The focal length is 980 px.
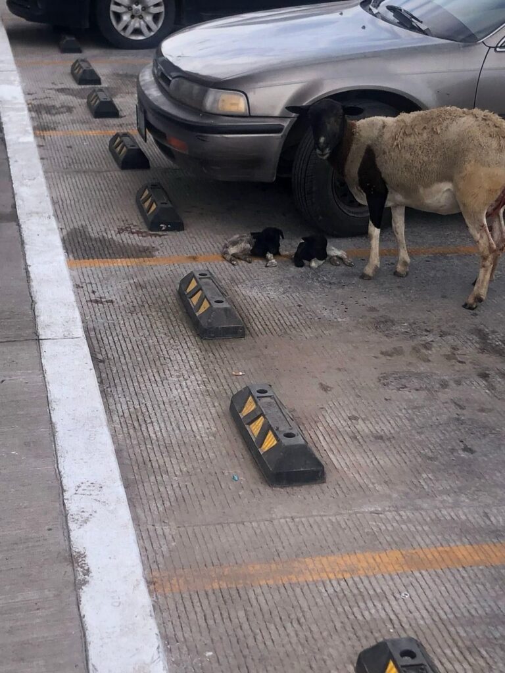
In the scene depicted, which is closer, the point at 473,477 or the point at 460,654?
the point at 460,654

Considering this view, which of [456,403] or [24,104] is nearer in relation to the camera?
[456,403]

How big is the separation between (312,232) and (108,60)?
6140 mm

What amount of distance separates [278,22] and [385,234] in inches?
77.6

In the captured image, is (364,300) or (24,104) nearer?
(364,300)

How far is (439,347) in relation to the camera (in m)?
5.83

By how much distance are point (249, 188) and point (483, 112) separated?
8.66 ft

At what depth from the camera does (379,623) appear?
144 inches

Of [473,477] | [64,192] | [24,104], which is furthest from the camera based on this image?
[24,104]

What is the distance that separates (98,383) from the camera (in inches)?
207

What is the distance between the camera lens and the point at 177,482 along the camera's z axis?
4445 mm

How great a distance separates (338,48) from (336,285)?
1.80 meters

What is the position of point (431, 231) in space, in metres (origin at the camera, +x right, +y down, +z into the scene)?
(1.40, -0.82, 7.65)

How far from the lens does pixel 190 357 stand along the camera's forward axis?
219 inches

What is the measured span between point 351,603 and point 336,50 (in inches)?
177

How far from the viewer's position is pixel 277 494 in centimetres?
439

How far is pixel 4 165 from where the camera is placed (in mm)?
8461

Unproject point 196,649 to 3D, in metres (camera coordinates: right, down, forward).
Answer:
(-0.20, 1.12, 3.51)

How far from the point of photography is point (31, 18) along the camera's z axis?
12.5m

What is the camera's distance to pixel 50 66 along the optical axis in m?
11.9

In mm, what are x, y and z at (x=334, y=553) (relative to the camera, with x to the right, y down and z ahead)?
(338, 896, 4035)

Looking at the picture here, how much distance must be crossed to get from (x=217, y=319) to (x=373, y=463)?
1525 mm

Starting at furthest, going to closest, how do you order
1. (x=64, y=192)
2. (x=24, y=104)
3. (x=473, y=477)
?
(x=24, y=104)
(x=64, y=192)
(x=473, y=477)
